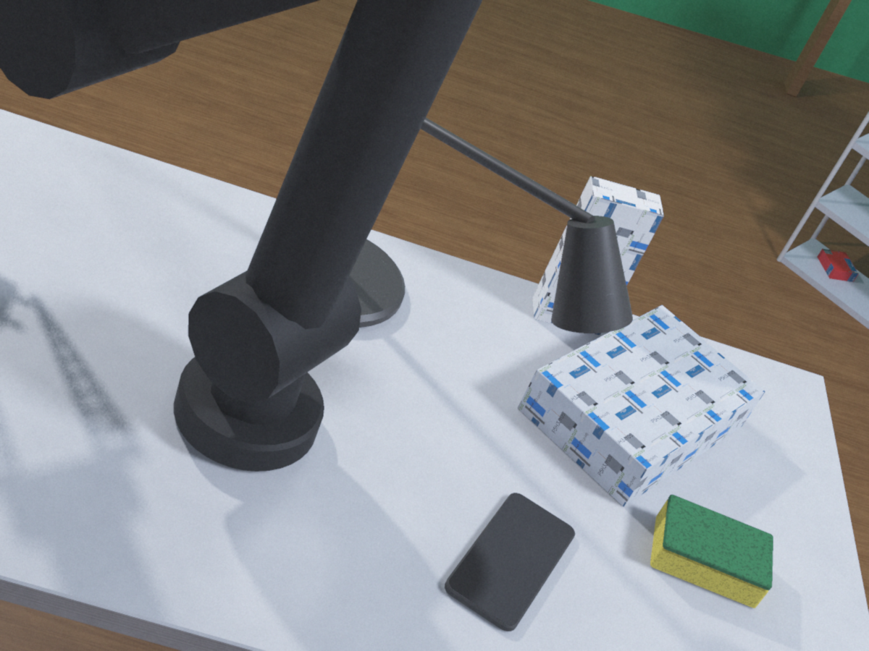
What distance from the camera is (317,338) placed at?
1091 mm

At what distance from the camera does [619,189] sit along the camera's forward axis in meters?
1.363

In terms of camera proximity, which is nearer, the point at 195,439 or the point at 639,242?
the point at 195,439

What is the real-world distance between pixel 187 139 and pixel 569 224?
6.204ft

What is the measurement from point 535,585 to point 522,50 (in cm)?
272.5

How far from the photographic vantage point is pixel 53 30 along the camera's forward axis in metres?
0.913

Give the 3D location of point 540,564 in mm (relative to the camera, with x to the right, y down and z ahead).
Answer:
(96, 217, 1168)

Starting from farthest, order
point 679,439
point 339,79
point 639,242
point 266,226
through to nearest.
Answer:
point 639,242, point 679,439, point 266,226, point 339,79

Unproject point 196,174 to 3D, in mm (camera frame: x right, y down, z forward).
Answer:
(-268, -170, 1452)

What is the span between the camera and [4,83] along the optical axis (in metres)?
2.796

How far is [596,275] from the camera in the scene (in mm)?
1106

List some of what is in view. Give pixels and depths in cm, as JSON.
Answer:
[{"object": "phone", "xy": [510, 561], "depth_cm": 115.9}, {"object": "box", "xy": [639, 403], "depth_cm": 130.3}]

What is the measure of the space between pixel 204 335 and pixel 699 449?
54.6 centimetres

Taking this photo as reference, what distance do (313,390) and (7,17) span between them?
1.437 ft

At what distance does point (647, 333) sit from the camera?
139.5 cm

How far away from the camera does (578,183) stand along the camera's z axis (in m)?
3.229

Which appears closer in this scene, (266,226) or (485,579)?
(266,226)

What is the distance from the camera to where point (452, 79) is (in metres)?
3.423
